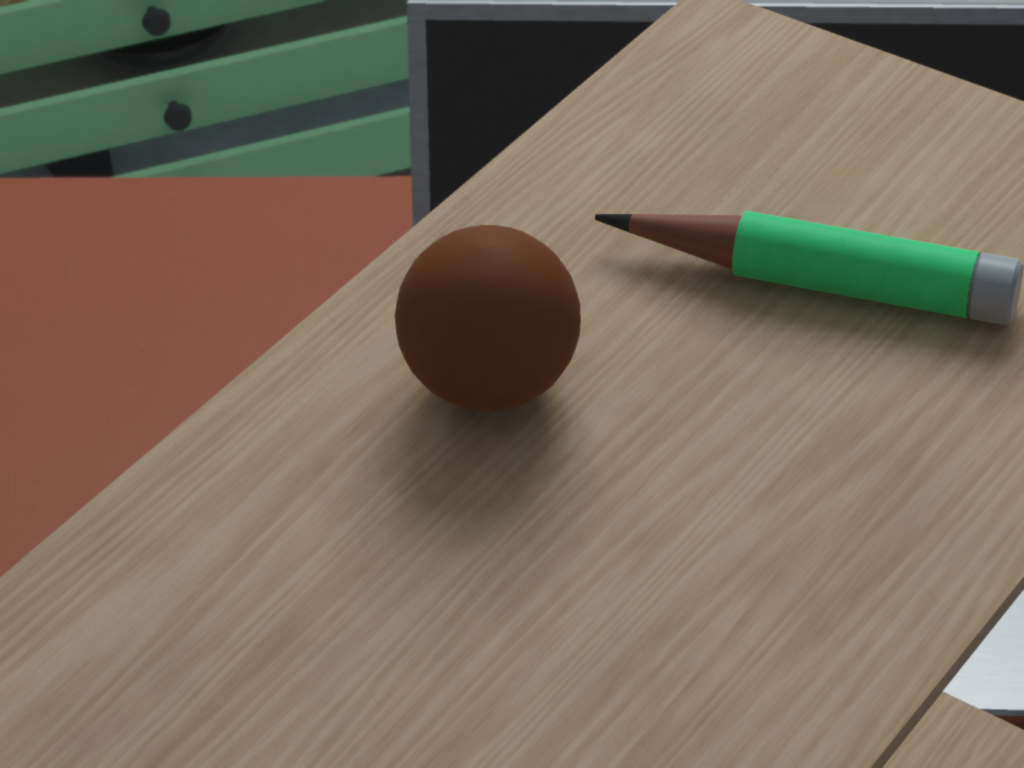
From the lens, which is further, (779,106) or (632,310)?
(779,106)

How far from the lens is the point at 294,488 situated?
59.5 cm

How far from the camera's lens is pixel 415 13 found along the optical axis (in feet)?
4.128

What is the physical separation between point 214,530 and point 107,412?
0.763 meters

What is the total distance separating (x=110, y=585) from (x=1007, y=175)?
10.00 inches

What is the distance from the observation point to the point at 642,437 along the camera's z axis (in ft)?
1.977

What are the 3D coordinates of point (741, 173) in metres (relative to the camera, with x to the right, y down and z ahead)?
(0.059, -0.054, 0.675)

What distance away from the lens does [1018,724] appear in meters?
1.151

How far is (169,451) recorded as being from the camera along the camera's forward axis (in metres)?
0.606

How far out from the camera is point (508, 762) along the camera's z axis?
532 mm

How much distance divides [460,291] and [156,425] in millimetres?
763

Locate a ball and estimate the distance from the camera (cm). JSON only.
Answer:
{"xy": [487, 318], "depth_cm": 58.2}

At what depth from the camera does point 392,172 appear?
2.684 metres

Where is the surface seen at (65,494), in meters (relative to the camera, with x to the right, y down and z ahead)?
(-0.220, 0.054, 1.292)

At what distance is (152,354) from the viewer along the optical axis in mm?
1368

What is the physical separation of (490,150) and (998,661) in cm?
34.7

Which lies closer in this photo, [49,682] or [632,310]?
[49,682]

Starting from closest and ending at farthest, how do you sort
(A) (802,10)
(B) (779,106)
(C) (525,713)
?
(C) (525,713) → (B) (779,106) → (A) (802,10)
